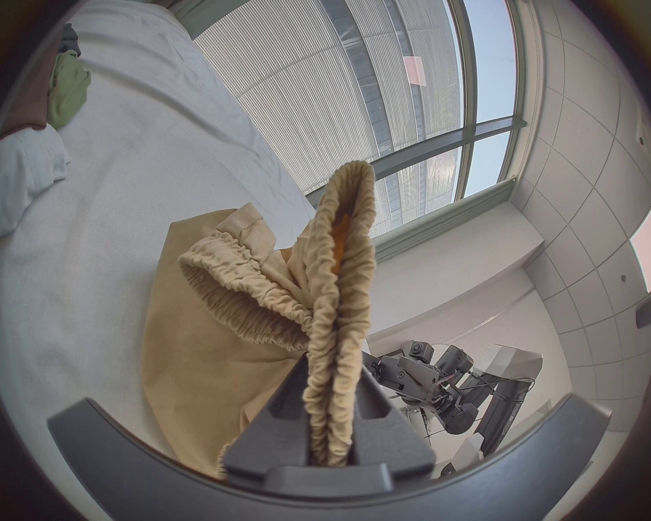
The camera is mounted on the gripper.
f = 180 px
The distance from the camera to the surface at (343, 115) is 0.9 meters.
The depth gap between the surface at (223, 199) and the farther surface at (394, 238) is 1.5 meters.
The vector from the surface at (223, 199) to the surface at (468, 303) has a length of 2.8 meters.
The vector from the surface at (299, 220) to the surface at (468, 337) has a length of 2.6 meters.
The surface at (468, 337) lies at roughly 1.9 meters from the camera.
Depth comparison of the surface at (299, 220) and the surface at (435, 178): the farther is the surface at (435, 178).
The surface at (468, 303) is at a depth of 1.9 meters.
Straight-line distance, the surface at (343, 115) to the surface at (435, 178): 1.1 meters.
